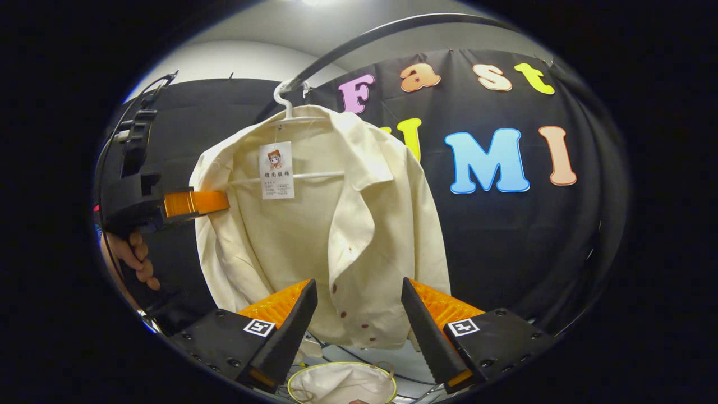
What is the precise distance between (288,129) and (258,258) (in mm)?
237

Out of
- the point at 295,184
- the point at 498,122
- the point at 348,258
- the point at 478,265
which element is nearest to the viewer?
the point at 348,258

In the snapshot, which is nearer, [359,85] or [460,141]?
[460,141]

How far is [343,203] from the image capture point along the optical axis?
0.208 metres

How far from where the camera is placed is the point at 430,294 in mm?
107

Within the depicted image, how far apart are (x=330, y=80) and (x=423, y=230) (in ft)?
4.071

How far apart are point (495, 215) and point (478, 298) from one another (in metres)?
0.440

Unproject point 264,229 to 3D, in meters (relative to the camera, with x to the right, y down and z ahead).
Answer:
(-0.152, 0.042, 0.254)

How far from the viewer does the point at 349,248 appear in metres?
0.191

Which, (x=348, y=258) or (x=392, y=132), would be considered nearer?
(x=348, y=258)

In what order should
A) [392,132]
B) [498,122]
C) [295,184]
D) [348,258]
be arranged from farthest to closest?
1. [392,132]
2. [498,122]
3. [295,184]
4. [348,258]

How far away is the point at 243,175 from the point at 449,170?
66.1 centimetres

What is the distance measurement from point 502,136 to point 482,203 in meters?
0.317

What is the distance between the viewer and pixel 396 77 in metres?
0.673

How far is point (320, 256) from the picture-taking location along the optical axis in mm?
261

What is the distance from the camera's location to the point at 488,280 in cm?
55.9

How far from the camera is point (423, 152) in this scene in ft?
2.195

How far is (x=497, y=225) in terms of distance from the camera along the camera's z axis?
0.536 m

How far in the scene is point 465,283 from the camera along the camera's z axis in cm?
61.8

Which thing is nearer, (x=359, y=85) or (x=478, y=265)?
(x=478, y=265)

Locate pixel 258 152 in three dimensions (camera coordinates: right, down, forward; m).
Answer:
(-0.155, -0.092, 0.229)

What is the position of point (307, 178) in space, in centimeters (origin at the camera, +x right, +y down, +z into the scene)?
(-7.3, -4.3, 23.7)

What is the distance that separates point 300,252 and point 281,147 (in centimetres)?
18.2
